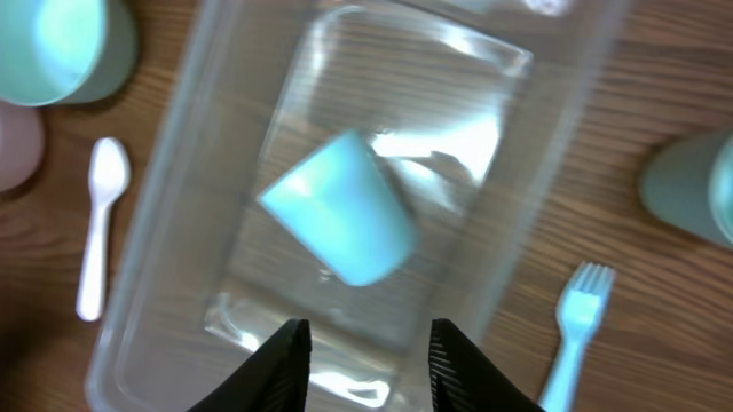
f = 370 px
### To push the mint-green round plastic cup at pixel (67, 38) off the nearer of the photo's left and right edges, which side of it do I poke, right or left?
right

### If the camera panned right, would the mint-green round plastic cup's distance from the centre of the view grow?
yes

